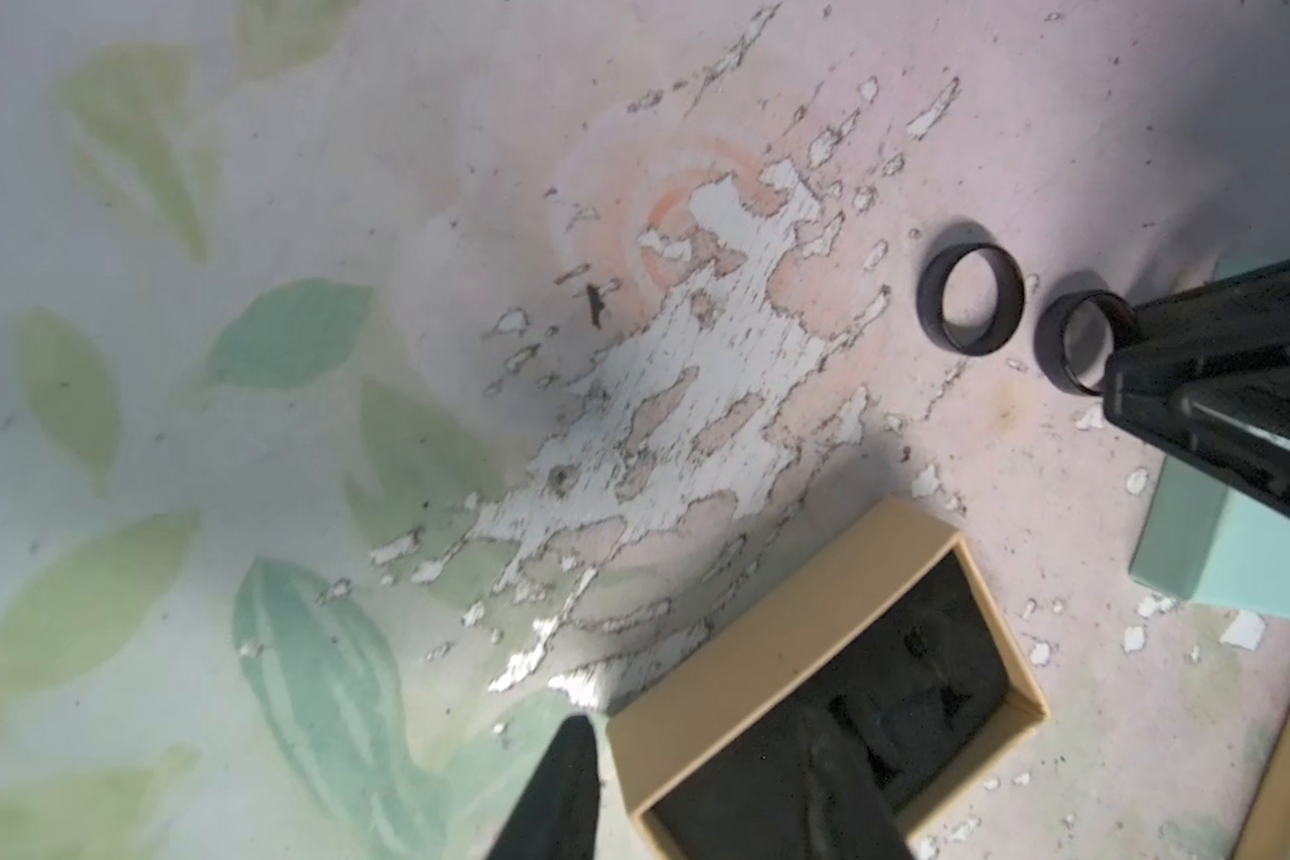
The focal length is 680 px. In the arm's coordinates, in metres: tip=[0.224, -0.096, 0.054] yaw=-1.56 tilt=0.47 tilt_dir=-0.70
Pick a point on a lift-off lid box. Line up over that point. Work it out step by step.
Lift-off lid box: pixel (807, 632)
Where the gripper would land: (628, 586)
Gap right in the picture ≈ 0.029 m
Gap up in the picture ≈ -0.004 m
Picture right, in the arm's axes = (cos(yaw), sin(yaw)) = (cos(-1.56), sin(-1.56)) = (0.011, -1.000)
Picture up, in the arm's axes = (-sin(yaw), cos(yaw)) = (1.000, 0.011)
Move = gap right · picture right + gap up · picture up = 0.029 · (0.011, -1.000) + (-0.004) · (1.000, 0.011) = (-0.004, -0.029) m
New position = tip + move = (0.224, -0.096) + (-0.004, -0.029) = (0.220, -0.125) m
Distance to move = √((-0.004)² + (-0.029)²) = 0.029 m
Lined up to begin with (within 0.02 m)? 0.029 ≥ 0.02, so no
